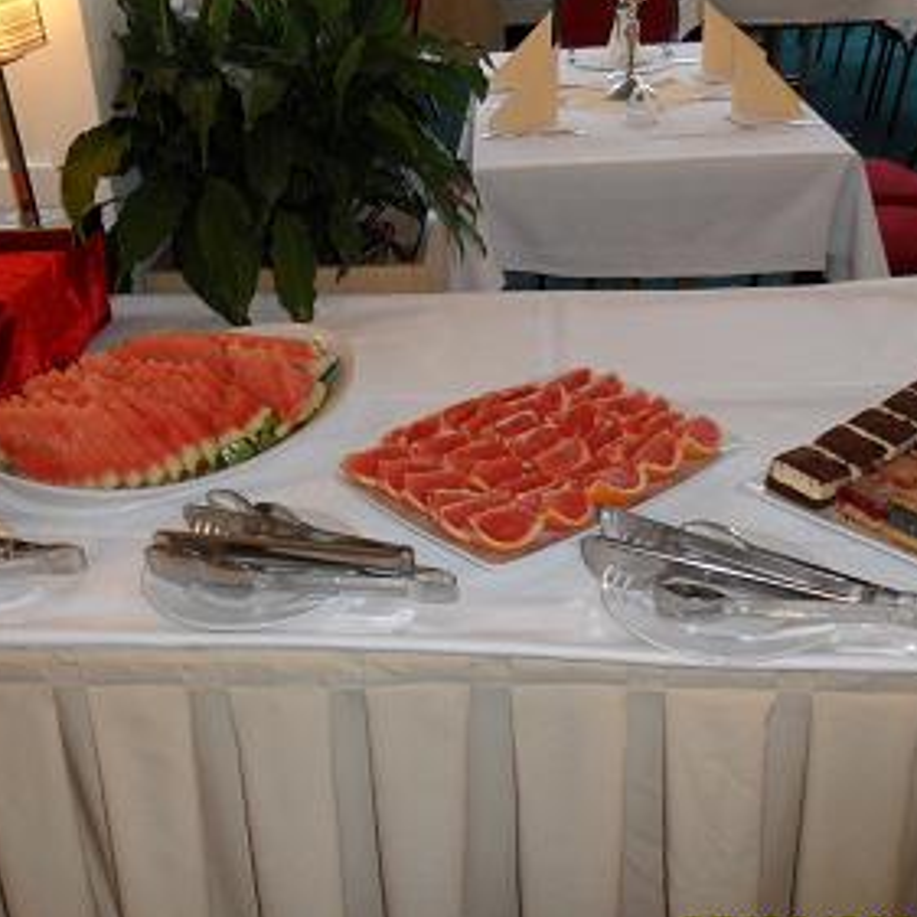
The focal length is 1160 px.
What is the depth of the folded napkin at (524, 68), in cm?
250.2
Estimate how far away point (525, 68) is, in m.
2.43
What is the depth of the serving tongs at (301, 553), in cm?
115.9
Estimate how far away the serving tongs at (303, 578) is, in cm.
105.7
